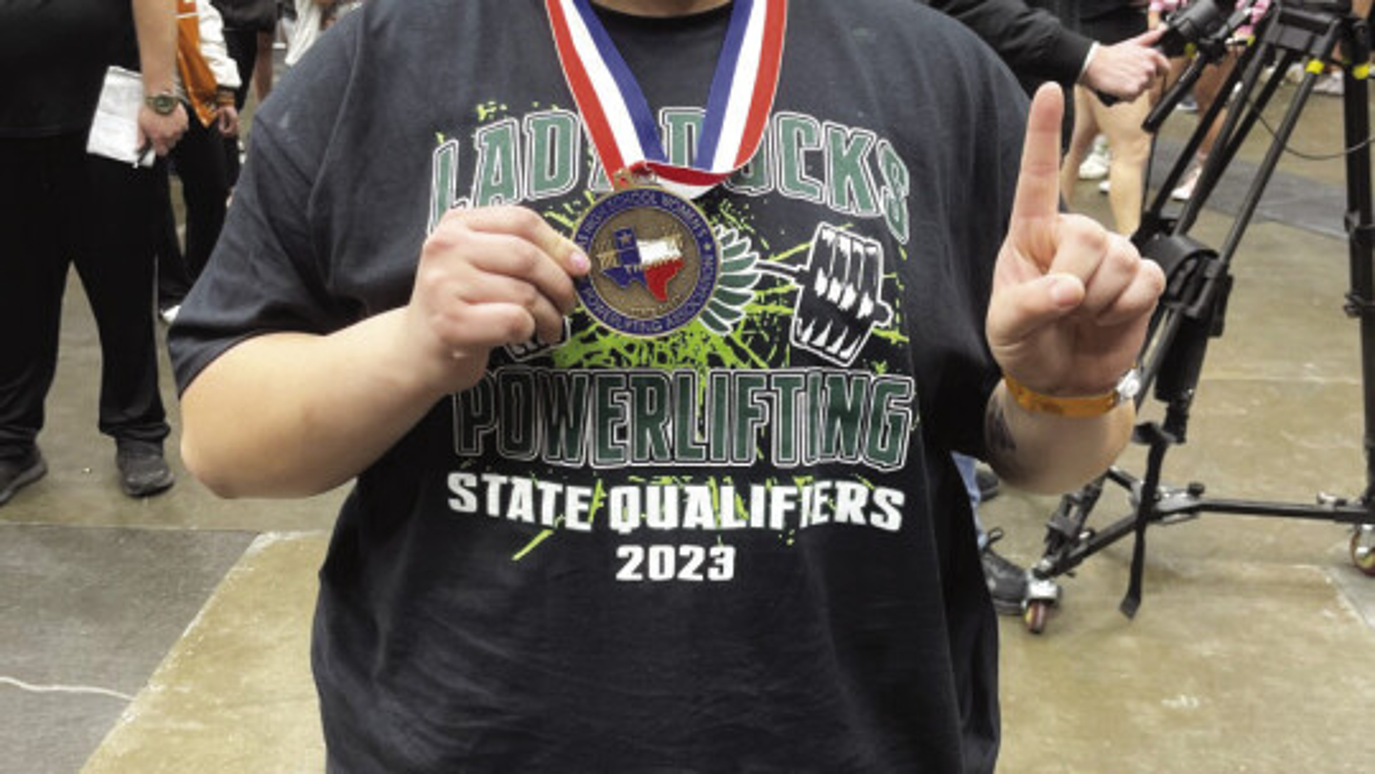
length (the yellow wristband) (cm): 6.2
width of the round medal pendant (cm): 7.0
